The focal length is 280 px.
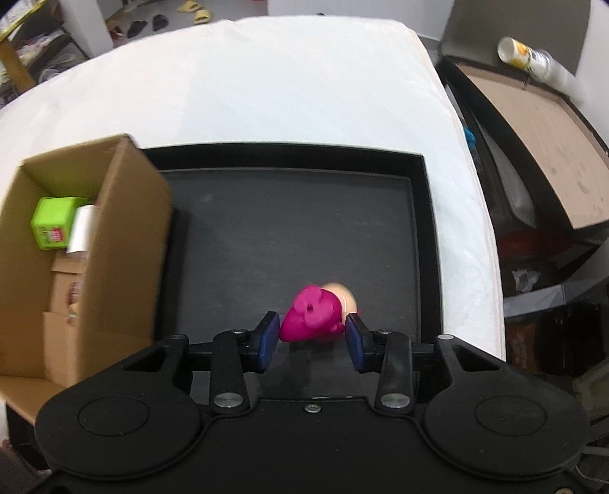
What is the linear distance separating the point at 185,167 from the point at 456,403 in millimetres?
278

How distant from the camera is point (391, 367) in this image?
0.237ft

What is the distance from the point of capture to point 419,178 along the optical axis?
0.228 meters

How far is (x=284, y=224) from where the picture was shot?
23.3 centimetres

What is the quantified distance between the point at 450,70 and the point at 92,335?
532 mm

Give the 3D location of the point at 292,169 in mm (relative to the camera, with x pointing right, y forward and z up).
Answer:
(-19, 249, 75)

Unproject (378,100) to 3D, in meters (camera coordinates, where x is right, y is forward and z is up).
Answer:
(0.077, 0.297, 0.180)

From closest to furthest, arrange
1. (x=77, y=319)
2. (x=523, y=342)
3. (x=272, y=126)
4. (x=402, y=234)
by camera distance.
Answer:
(x=77, y=319) → (x=402, y=234) → (x=272, y=126) → (x=523, y=342)

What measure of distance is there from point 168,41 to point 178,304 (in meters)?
0.509

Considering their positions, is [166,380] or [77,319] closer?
[166,380]

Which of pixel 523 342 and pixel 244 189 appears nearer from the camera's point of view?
pixel 244 189

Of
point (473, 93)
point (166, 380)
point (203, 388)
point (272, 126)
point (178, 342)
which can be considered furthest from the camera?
point (473, 93)

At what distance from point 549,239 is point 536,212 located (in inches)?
1.48

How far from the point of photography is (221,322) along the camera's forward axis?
0.674ft

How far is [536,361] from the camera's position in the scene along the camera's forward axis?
1.374 feet

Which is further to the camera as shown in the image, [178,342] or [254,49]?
[254,49]

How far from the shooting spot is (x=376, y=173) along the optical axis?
0.249m

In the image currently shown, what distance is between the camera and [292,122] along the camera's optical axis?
0.922ft

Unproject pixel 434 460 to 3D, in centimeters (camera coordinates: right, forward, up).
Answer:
(2.2, 3.8, -3.8)

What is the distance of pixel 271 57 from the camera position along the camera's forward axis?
335mm

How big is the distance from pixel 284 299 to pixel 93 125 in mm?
389

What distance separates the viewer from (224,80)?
31.6 cm

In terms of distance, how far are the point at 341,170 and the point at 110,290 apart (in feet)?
0.685
